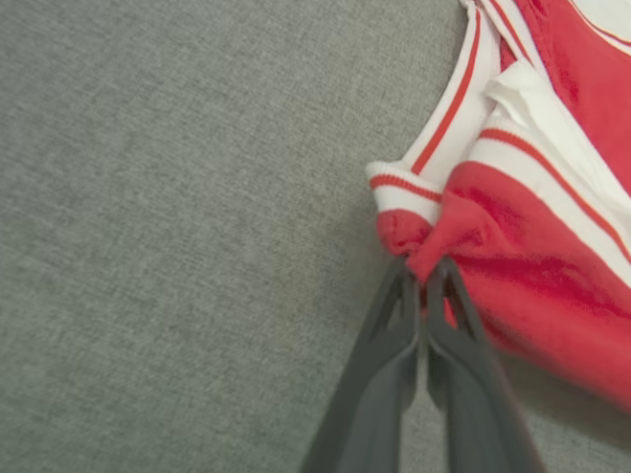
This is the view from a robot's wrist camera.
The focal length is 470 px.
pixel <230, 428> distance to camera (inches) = 4.4
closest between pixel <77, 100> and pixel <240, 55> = pixel <77, 100>
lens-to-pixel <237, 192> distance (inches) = 5.3
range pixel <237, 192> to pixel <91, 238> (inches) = 1.4
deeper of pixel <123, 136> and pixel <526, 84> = pixel <526, 84>
